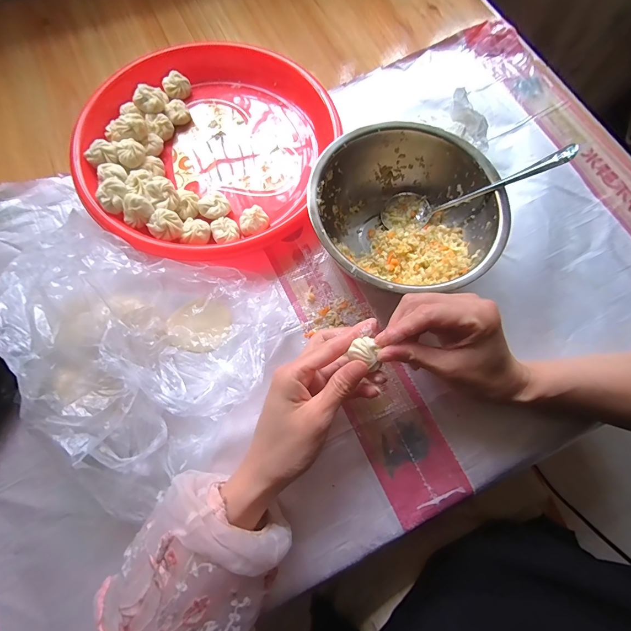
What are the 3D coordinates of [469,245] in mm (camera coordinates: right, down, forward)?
(161, -73, 335)

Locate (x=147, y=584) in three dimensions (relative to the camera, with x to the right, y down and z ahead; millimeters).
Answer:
(-104, 167, 198)

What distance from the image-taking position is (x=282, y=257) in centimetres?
35.9

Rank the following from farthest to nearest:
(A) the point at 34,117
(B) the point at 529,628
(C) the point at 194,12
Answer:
(C) the point at 194,12 → (A) the point at 34,117 → (B) the point at 529,628

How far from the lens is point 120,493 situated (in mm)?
258

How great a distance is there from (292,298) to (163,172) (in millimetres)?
218

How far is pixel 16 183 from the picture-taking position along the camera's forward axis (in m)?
0.362

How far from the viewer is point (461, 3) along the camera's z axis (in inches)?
19.59

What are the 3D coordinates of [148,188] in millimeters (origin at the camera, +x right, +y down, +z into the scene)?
(-175, -132, 334)

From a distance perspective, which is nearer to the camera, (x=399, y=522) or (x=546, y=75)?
(x=399, y=522)

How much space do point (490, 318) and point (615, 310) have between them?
0.237 metres

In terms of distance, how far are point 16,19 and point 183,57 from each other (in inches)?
11.11

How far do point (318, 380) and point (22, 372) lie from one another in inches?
8.84

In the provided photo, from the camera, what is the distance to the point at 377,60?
0.457m

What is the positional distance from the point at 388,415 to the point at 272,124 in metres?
0.380

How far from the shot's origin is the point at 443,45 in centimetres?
46.3

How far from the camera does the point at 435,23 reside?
0.488m

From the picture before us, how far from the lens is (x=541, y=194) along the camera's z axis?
38.4 centimetres

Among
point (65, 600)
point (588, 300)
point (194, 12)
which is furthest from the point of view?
point (194, 12)

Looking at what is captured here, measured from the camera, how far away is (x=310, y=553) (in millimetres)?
270

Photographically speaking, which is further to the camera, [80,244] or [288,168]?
[288,168]

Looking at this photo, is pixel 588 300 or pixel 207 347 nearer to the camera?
pixel 207 347

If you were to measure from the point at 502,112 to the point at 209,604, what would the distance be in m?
0.604
